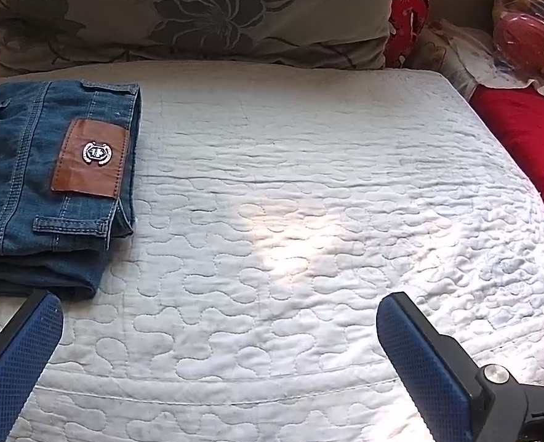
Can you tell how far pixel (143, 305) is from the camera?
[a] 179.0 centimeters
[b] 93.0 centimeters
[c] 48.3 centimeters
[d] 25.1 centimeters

[d] 25.1 centimeters

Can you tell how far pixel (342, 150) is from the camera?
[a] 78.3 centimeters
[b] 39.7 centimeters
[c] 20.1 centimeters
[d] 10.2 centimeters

[b] 39.7 centimeters

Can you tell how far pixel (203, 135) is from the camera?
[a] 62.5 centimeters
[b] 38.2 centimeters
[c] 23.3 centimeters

[b] 38.2 centimeters

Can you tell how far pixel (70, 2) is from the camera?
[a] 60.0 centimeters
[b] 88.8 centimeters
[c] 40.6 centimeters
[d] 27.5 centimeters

[c] 40.6 centimeters

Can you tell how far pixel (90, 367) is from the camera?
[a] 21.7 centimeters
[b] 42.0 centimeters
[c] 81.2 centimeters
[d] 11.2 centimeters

[a] 21.7 centimeters

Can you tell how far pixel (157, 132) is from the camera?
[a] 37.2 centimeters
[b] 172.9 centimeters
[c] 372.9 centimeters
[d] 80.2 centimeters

[a] 37.2 centimeters

